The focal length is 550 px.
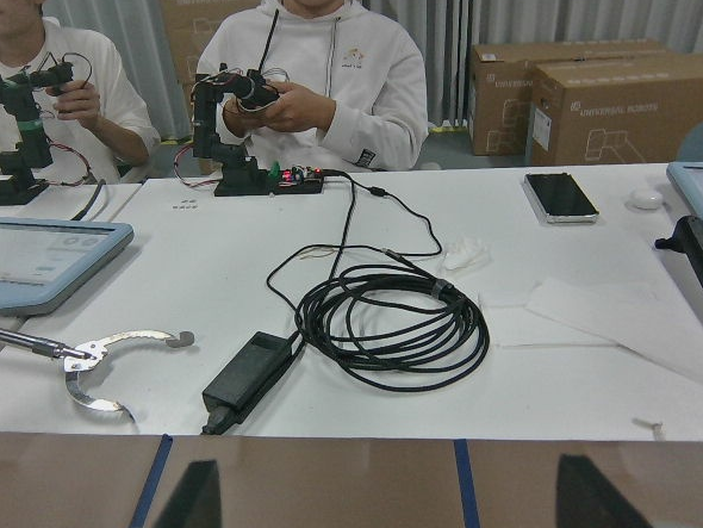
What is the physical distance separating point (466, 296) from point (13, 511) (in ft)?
1.67

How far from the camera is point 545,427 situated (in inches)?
21.25

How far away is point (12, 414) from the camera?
23.29 inches

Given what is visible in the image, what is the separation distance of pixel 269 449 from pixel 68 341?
1.262ft

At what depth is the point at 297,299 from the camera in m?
0.73

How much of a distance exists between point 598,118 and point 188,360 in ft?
7.29

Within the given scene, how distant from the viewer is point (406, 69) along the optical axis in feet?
4.32

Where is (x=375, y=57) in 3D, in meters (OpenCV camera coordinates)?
(0.056, -0.476, 1.287)

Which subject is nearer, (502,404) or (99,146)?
(502,404)

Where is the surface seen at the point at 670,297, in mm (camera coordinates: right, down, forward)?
(396, 42, 692)

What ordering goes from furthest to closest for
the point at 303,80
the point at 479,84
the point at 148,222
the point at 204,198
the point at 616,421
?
the point at 479,84 → the point at 303,80 → the point at 204,198 → the point at 148,222 → the point at 616,421

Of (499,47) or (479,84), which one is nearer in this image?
(479,84)

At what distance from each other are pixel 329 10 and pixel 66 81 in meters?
0.59

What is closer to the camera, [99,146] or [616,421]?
[616,421]

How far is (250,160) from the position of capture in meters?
1.02

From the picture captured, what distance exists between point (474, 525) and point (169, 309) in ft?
1.62

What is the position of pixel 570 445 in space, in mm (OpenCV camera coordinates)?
(168, 140, 427)

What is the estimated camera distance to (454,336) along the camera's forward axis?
64.5cm

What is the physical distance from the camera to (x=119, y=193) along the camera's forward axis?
41.23 inches

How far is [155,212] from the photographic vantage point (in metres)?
0.97

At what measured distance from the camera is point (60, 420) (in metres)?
0.58

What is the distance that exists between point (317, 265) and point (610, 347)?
0.39 metres

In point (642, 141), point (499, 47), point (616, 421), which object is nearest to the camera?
point (616, 421)
